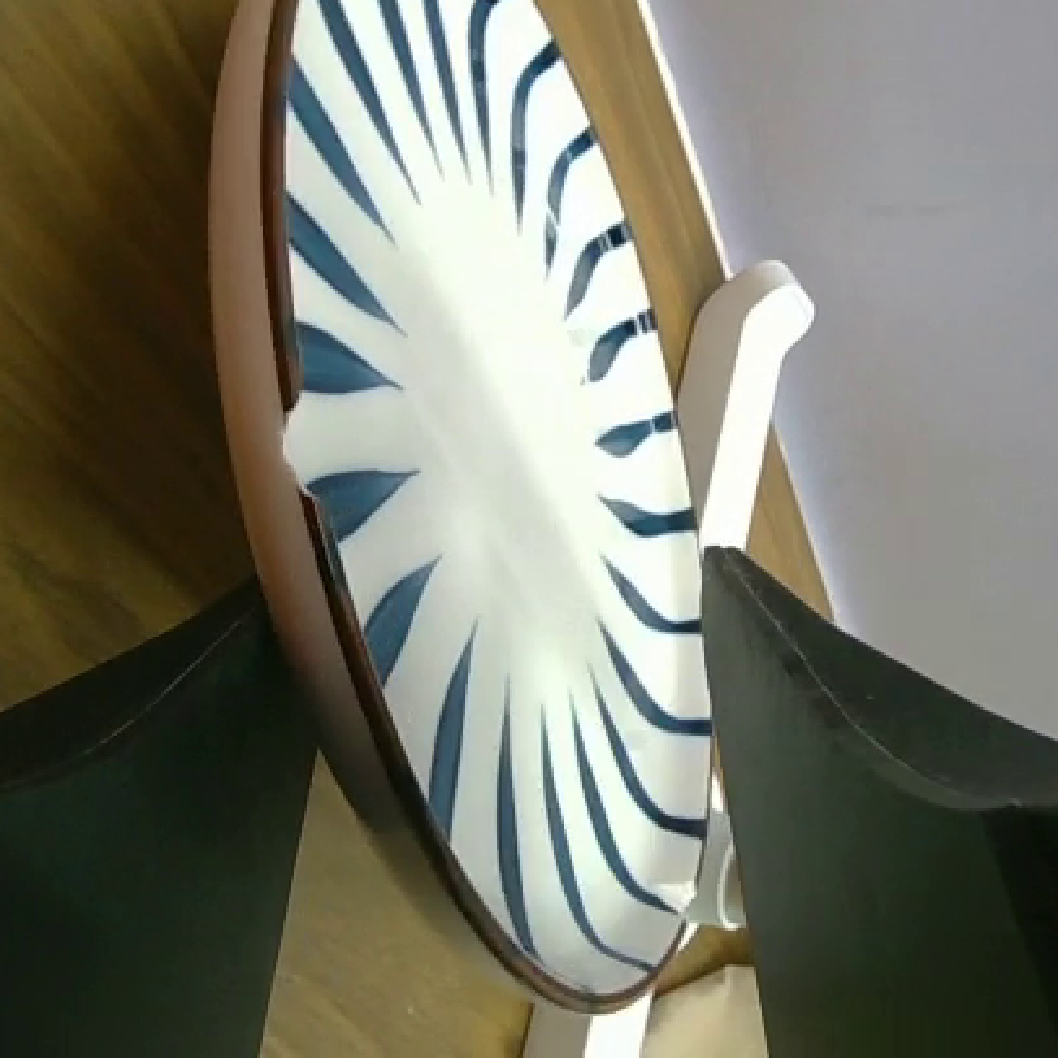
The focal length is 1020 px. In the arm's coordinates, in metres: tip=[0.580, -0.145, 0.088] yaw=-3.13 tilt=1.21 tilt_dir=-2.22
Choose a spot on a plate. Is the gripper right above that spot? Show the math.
Plate: at (453, 175)
Spot straight below the gripper: (395, 562)
Gap right in the image ≈ 0.036 m
Gap up in the image ≈ 0.069 m
Image right, in the arm's axes = (cos(yaw), sin(yaw)) = (cos(-3.13), sin(-3.13)) = (-1.000, -0.012)
Image up, in the arm's axes = (-sin(yaw), cos(yaw)) = (0.012, -1.000)
Move = gap right × image right + gap up × image up = 0.036 × (-1.000, -0.012) + 0.069 × (0.012, -1.000) = (-0.035, -0.069) m
New position = tip + move = (0.580, -0.145) + (-0.035, -0.069) = (0.545, -0.214) m
Distance to move = √((-0.035)² + (-0.069)²) = 0.077 m
Lined up (within 0.02 m)? 0.077 ≥ 0.02, so no
